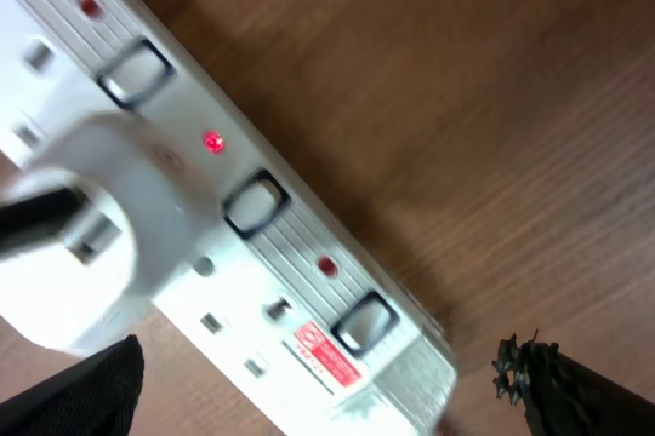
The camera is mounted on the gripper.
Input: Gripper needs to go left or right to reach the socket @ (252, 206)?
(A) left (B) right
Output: A
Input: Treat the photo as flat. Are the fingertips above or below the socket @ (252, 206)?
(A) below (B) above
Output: A
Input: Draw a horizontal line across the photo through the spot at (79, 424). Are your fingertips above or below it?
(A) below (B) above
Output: B
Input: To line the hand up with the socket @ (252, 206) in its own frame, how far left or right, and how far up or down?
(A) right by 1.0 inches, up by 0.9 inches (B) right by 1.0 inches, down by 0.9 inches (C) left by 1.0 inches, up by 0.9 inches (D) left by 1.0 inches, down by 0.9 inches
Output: C
